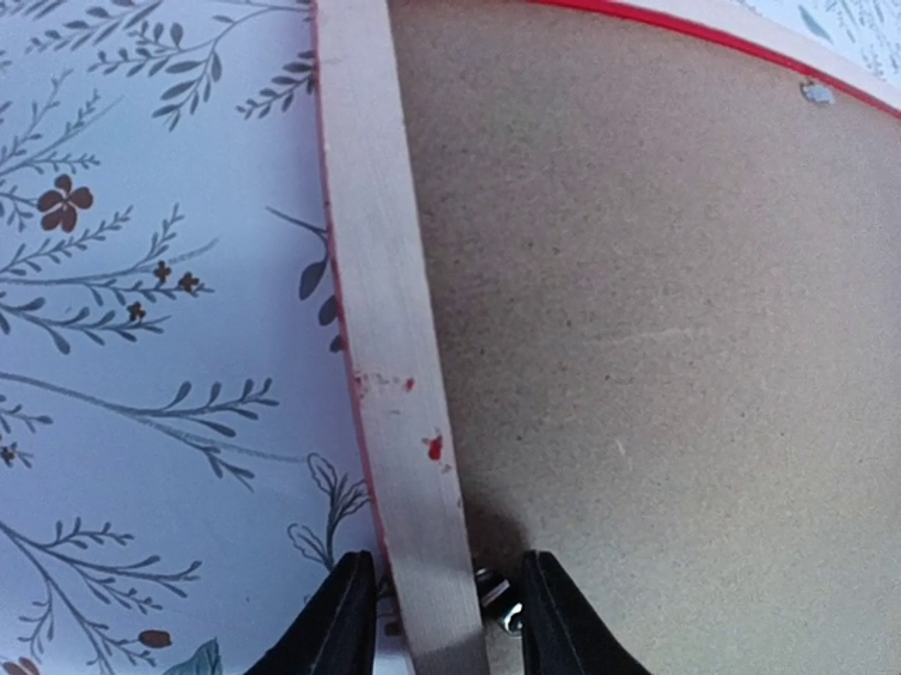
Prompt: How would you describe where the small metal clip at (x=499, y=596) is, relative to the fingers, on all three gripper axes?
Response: 0.012 m to the right, 0.013 m down, 0.002 m forward

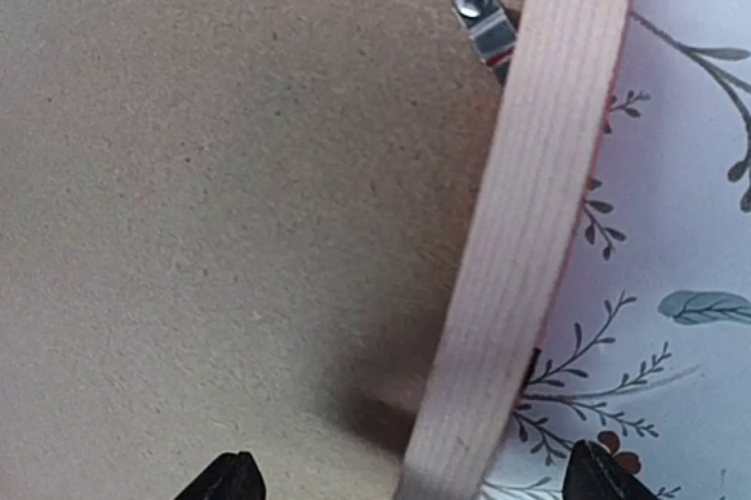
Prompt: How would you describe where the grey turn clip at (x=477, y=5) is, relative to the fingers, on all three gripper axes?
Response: 0.013 m to the right, 0.083 m up, 0.037 m forward

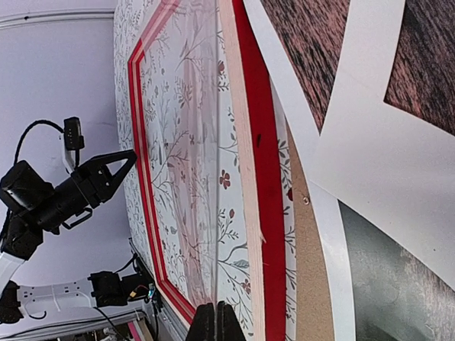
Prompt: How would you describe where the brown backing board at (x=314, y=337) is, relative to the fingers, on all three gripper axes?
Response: 0.066 m to the right, 0.064 m down, 0.021 m forward

